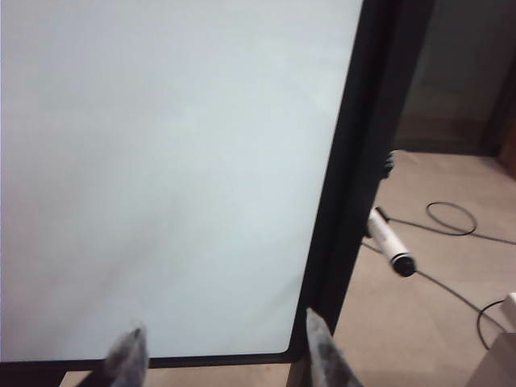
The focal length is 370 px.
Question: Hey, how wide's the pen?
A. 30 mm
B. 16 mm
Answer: B

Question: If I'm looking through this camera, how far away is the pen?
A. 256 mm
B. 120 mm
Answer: A

